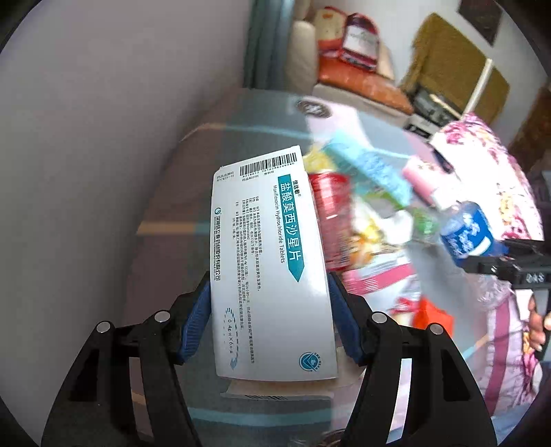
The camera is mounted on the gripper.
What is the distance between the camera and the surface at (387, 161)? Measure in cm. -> 37.9 centimetres
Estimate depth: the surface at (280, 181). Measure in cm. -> 12.1 centimetres
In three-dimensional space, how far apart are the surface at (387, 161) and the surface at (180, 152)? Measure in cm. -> 39.7 centimetres
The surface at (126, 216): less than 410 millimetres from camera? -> Yep
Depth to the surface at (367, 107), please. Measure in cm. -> 99.1 centimetres
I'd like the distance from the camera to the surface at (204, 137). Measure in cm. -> 33.5 centimetres
